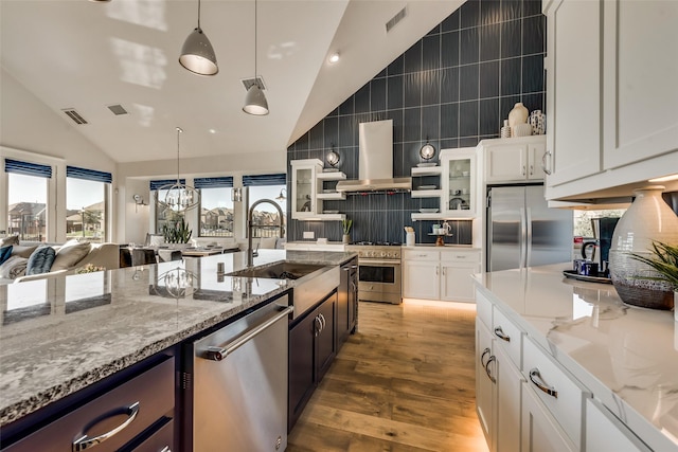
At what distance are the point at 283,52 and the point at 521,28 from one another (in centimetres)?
361

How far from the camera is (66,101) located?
16.5 feet

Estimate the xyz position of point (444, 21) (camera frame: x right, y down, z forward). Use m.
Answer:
(1.72, -3.33, 4.57)

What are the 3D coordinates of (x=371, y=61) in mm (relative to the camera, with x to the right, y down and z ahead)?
(519, -2639, 4508)

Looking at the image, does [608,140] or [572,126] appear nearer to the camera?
[608,140]

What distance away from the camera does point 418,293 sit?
4160mm

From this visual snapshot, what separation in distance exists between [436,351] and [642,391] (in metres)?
2.29

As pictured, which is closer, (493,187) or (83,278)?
(83,278)

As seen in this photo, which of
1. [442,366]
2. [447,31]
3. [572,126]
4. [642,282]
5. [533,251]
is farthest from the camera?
[447,31]

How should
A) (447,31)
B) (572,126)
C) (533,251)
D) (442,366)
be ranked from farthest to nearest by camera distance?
(447,31)
(533,251)
(442,366)
(572,126)

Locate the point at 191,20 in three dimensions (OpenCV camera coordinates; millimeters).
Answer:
(-1779, -2474, 3377)

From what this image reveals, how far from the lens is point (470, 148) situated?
4.06m

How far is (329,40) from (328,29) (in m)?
0.14

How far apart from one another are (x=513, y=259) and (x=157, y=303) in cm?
368

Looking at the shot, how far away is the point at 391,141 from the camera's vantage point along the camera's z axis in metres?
4.70

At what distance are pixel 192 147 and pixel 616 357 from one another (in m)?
6.92

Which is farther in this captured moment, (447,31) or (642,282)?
(447,31)

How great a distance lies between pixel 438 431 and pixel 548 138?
5.62ft

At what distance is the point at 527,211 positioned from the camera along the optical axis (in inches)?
131

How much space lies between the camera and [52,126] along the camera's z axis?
536 centimetres

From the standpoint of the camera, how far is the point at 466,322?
3.40m

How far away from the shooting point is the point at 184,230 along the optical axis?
20.7ft

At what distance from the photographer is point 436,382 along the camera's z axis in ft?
6.79
